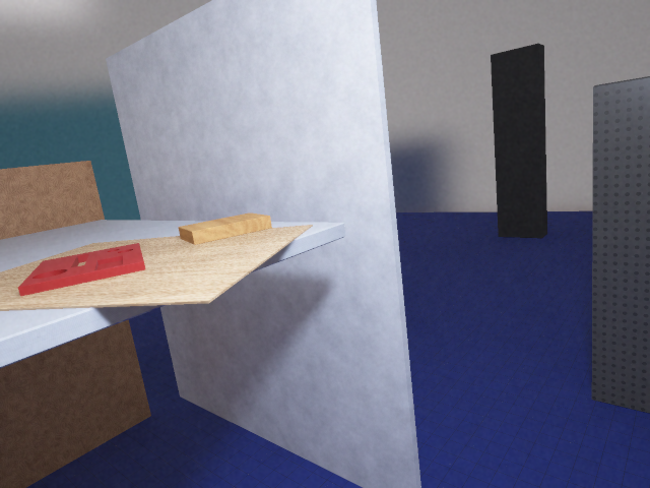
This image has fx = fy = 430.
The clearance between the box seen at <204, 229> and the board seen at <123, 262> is 7.6 centimetres.
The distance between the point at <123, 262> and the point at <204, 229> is 16.8 centimetres.
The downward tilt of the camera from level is 12°.
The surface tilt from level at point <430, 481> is 0°.
